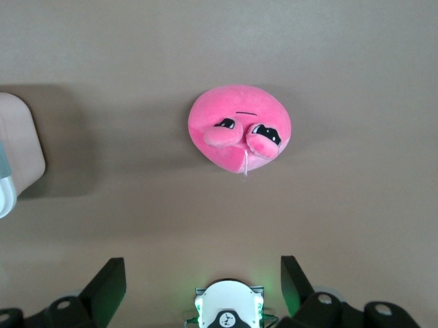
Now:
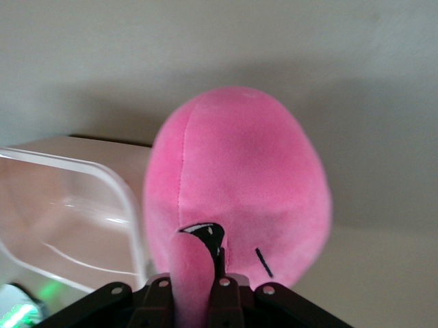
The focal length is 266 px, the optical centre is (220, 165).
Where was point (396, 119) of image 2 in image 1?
[180, 54]
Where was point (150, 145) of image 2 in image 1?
[16, 93]
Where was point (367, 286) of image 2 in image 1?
[195, 175]
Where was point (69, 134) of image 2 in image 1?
out of view
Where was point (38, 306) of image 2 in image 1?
out of view
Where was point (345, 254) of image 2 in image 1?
[176, 154]
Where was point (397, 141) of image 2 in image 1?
[184, 68]
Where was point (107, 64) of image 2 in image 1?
out of view
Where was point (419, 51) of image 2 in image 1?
[180, 12]
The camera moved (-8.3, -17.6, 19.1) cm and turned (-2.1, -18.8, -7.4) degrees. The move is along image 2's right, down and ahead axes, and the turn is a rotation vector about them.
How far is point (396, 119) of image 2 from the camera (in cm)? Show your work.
In image 1: (180, 54)
Lens distortion: small
Without the rotation = (180, 54) rotated by (2.1, 18.8, 7.4) degrees = (284, 42)
Shift in x = 284 - 396 = -112 px
Pixels from centre = 284 - 220 = 64 px
Depth = (focal length * move right - pixels from centre * move ahead) / shift = (266 * (-8.3) - 64 * 19.1) / (-112) = (-2207.8 - 1222.4) / (-112) = -3430.2 / (-112) = 30.6 cm
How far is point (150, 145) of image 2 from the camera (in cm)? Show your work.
In image 1: (16, 93)
Lens distortion: small
Without the rotation = (16, 93) rotated by (2.1, 18.8, 7.4) degrees = (138, 78)
Shift in y = 78 - 145 = -67 px
Pixels from centre = 78 - 165 = -87 px
Depth = (focal length * move down - pixels from centre * move ahead) / shift = (266 * (-17.6) - (-87) * 19.1) / (-67) = (-4681.6 - (-1661.7)) / (-67) = -3019.9 / (-67) = 45.1 cm
